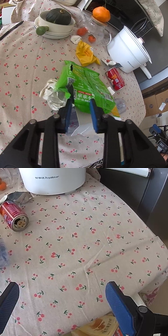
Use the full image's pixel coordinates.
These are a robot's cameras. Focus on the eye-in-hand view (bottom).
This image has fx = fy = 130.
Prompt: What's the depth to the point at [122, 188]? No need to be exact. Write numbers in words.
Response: Fifty-six centimetres.

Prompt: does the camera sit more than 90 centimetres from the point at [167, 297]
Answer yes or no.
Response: No.

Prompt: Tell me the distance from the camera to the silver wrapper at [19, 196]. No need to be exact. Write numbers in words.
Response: Thirty centimetres.

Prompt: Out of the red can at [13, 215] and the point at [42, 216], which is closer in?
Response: The red can at [13, 215].

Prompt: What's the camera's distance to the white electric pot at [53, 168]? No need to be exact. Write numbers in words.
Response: Twenty-seven centimetres.

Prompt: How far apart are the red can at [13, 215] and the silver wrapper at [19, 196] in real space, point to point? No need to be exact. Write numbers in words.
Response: Nine centimetres.

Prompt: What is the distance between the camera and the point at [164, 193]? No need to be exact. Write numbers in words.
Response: Thirty-five centimetres.

